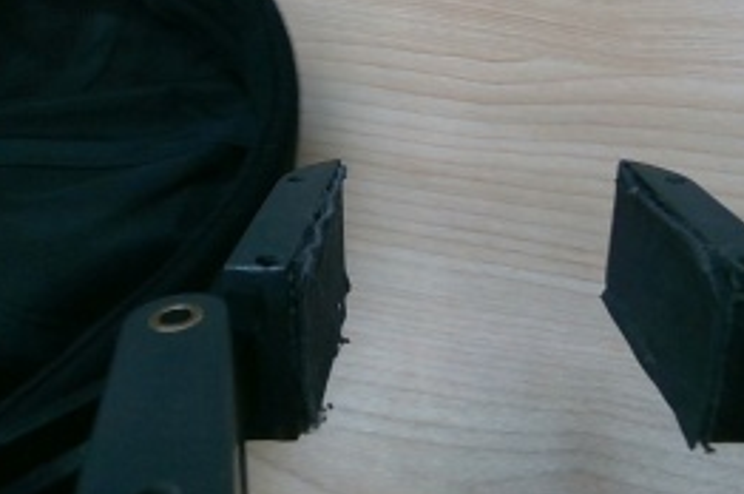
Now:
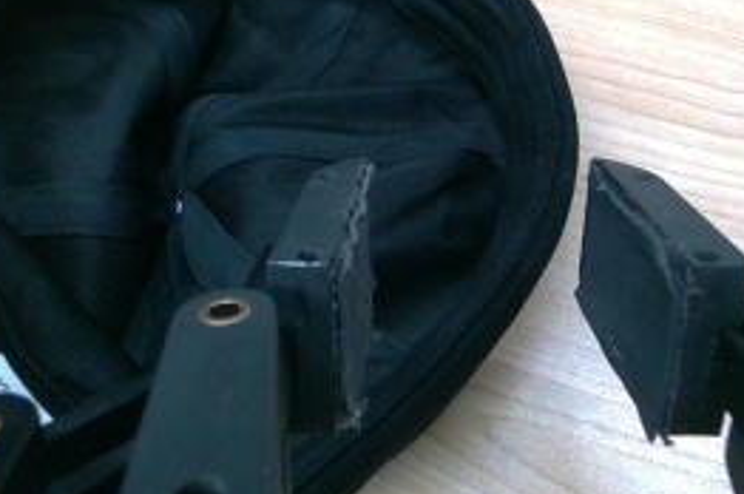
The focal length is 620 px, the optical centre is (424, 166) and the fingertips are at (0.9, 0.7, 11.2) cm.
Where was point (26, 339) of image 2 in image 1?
out of view
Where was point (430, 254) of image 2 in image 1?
[161, 248]
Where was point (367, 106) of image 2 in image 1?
[116, 110]
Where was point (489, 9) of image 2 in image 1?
out of view
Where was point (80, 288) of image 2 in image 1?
out of view
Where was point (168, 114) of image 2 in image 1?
out of view
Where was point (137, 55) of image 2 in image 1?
out of view
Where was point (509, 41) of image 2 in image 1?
[245, 25]
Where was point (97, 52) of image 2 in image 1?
out of view
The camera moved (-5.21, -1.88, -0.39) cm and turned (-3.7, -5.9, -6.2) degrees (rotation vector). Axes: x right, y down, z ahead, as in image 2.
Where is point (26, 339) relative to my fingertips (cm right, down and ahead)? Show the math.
Same point in image 1: out of view, so can't triangulate
Estimated depth ≈ 13.3 cm
Right of the camera = (x - centre x) · depth / focal length = (26 - 424) · 13.3 / 620 = -8.5 cm
Down from the camera = (y - centre y) · depth / focal length = (339 - 166) · 13.3 / 620 = 3.7 cm
From the fingertips = (right, down, depth) - fingertips = (-8.5, 3.7, 13.3) - (0.9, 0.7, 11.2) = (-9.4, 3.0, 2.1) cm
If I closed now, would that point be between the fingertips? no
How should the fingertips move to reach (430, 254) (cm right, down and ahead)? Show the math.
Same point in image 1: (161, 248)
Lens distortion: small
Corrected for the turn = (161, 248) rotated by (3.7, 5.9, 6.2) degrees = (230, 181)
Shift in x = 230 - 430 = -200 px
Pixels from centre = 230 - 424 = -194 px
Depth = (focal length · move right - pixels from centre · move ahead) / shift = (620 · (-5.21) - (-194) · (-0.39)) / (-200) = (-3230.2 - 75.66) / (-200) = -3305.86 / (-200) = 16.5 cm
Right of the camera = (x - centre x) · depth / focal length = (430 - 424) · 16.5 / 620 = 0.2 cm
Down from the camera = (y - centre y) · depth / focal length = (254 - 166) · 16.5 / 620 = 2.3 cm
From the fingertips = (right, down, depth) - fingertips = (0.2, 2.3, 16.5) - (0.9, 0.7, 11.2) = (-0.7, 1.6, 5.3) cm
If I closed now, would that point be between the fingertips? no
